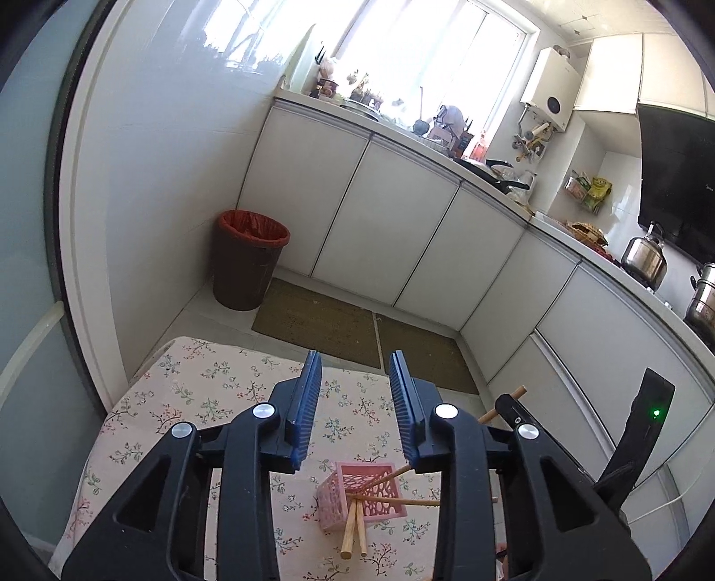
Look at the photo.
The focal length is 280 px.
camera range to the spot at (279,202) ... 102.3 cm
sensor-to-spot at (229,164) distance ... 75.7 cm
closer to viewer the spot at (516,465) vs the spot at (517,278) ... the spot at (516,465)
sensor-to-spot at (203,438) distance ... 6.7 cm
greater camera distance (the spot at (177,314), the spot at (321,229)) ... the spot at (321,229)
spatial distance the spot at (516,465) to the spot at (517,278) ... 122.8 cm
